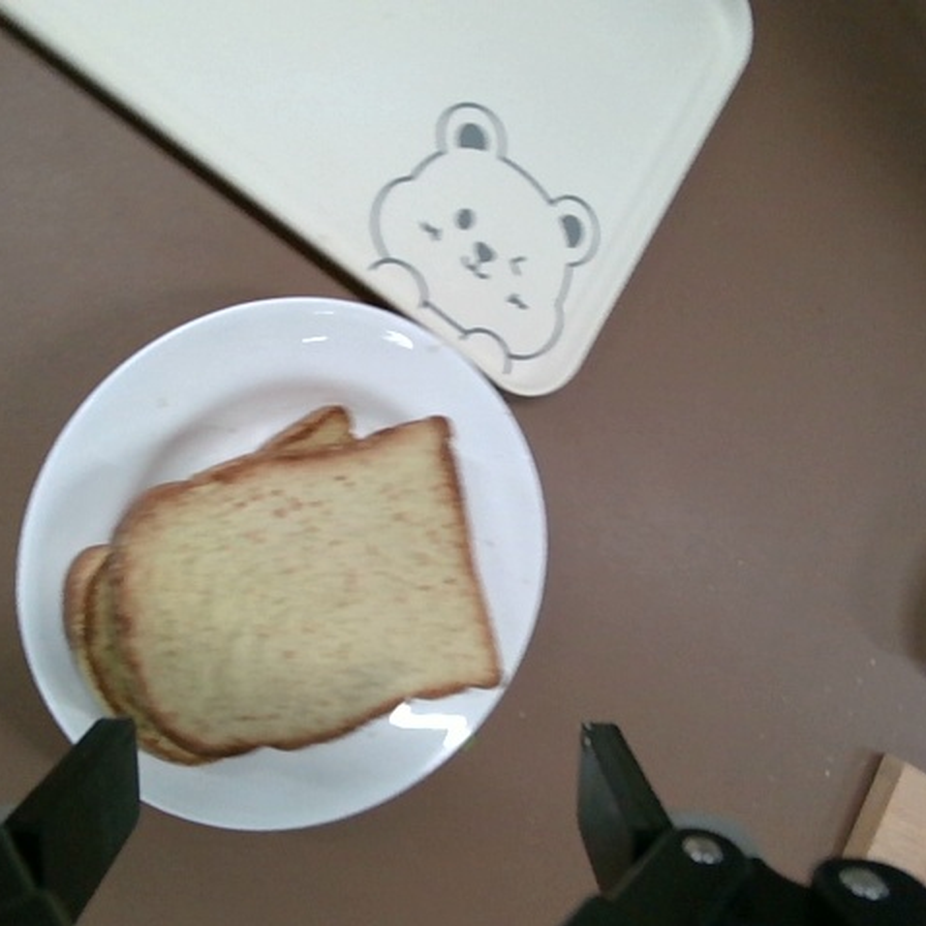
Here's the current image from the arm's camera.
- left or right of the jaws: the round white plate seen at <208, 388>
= left
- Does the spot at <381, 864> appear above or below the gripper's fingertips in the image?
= Below
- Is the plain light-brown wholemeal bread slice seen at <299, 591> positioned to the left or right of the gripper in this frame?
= left
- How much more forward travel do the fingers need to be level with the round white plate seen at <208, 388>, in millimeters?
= 153
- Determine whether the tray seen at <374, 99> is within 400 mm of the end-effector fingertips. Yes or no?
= Yes
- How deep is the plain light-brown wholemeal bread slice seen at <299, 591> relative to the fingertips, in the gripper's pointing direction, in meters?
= 0.13
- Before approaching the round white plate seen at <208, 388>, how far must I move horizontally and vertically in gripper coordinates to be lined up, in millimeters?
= 73 left, 75 up
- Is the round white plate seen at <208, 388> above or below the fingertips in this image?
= Above
